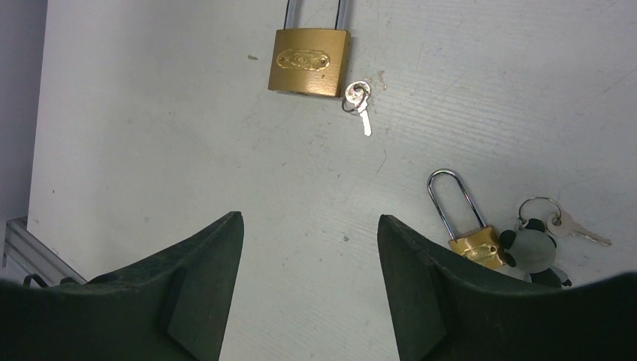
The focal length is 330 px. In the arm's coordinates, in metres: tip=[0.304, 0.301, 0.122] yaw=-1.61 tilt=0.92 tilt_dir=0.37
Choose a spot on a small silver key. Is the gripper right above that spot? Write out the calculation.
Small silver key: pixel (360, 105)
Spot straight below the gripper: (382, 196)
Error right in the image ≈ -0.017 m
Error up in the image ≈ 0.070 m
Image right, in the arm's axes = (cos(yaw), sin(yaw)) = (cos(-1.61), sin(-1.61)) = (-0.039, -0.999)
Image up, in the arm's axes = (-sin(yaw), cos(yaw)) = (0.999, -0.039)
Move = error right * image right + error up * image up = -0.017 * (-0.039, -0.999) + 0.070 * (0.999, -0.039) = (0.071, 0.014) m
Goal = tip + move = (0.304, 0.301) + (0.071, 0.014) = (0.375, 0.315) m
Length of the move = sqrt(0.071^2 + 0.014^2) = 0.072 m
Lined up (within 0.02 m)? 0.072 >= 0.02, so no
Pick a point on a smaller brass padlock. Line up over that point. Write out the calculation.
Smaller brass padlock: pixel (473, 244)
Spot straight below the gripper: (382, 196)
Error right in the image ≈ 0.065 m
Error up in the image ≈ -0.028 m
Image right, in the arm's axes = (cos(yaw), sin(yaw)) = (cos(-1.61), sin(-1.61)) = (-0.039, -0.999)
Image up, in the arm's axes = (-sin(yaw), cos(yaw)) = (0.999, -0.039)
Move = error right * image right + error up * image up = 0.065 * (-0.039, -0.999) + (-0.028) * (0.999, -0.039) = (-0.031, -0.064) m
Goal = tip + move = (0.304, 0.301) + (-0.031, -0.064) = (0.273, 0.237) m
Length of the move = sqrt((-0.031)^2 + (-0.064)^2) = 0.071 m
Lined up already (within 0.02 m)? 0.071 >= 0.02, so no
